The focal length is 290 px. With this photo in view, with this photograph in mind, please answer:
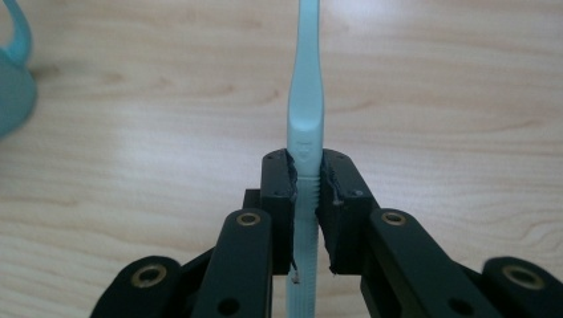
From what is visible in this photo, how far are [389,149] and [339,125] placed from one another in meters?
0.038

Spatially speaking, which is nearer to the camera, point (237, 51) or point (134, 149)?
point (134, 149)

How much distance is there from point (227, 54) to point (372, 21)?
0.388 feet

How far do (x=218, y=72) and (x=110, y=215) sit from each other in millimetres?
126

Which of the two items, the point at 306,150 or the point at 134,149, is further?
the point at 134,149

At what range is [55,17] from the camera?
0.243 m

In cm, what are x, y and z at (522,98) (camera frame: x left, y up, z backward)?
(-17.2, 4.4, -20.3)

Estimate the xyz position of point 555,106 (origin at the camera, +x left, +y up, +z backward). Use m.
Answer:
(-0.192, 0.037, -0.200)

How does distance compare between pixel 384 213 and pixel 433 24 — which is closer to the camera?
pixel 384 213

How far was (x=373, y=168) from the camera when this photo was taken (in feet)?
0.627

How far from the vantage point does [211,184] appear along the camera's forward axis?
192mm

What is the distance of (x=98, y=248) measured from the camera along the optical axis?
182 mm

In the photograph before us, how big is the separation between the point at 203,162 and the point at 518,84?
232mm

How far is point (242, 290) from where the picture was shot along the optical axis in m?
0.051

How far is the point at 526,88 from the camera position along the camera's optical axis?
206mm

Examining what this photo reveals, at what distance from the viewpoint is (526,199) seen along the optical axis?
7.13 inches

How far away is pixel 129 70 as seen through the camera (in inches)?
8.78

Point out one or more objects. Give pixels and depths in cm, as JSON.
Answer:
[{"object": "toothbrush", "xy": [306, 113], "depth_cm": 9.2}]
